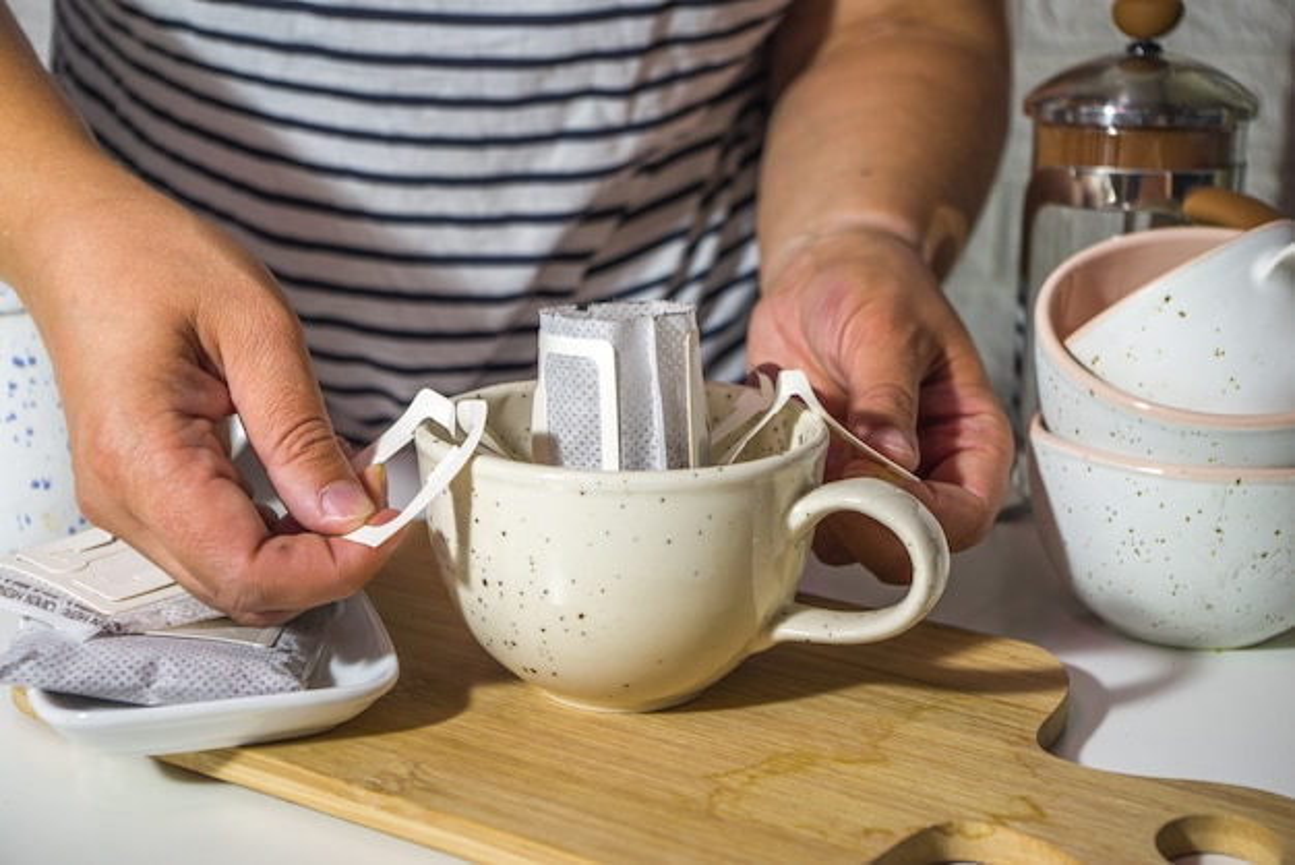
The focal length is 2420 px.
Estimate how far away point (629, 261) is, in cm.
94.3
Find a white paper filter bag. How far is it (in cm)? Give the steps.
Location: (621, 388)
Edges: (540, 332), (708, 454)
Apparent span = √((708 - 540)² + (454 - 332)²) = 208 px
Real span ≈ 5.5 cm
Distance = focal length × real span / apparent span = 2420 × 5.5 / 208 = 64.0 cm
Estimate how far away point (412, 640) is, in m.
0.692
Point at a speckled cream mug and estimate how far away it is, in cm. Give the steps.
Location: (656, 557)
Edges: (437, 557), (946, 557)
Apparent span = 946 - 437 = 509 px
Real span ≈ 13.0 cm
Distance = focal length × real span / apparent span = 2420 × 13.0 / 509 = 61.8 cm
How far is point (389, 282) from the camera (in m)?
0.897
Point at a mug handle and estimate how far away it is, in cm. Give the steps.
Location: (913, 541)
Edges: (824, 642), (909, 493)
Apparent span = √((909 - 824)² + (642 - 493)²) = 172 px
Real span ≈ 4.4 cm
Distance = focal length × real span / apparent span = 2420 × 4.4 / 172 = 61.9 cm
